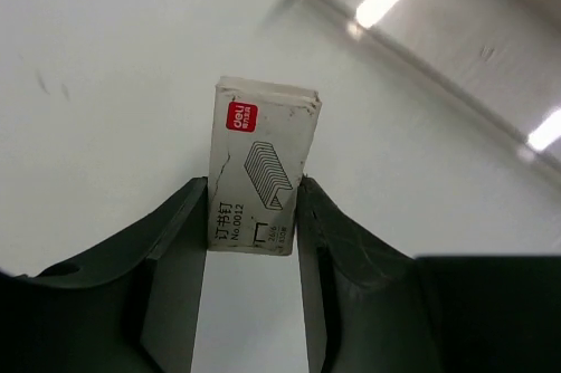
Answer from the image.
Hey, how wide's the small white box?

about 2.7cm

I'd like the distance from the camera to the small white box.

about 12.1cm

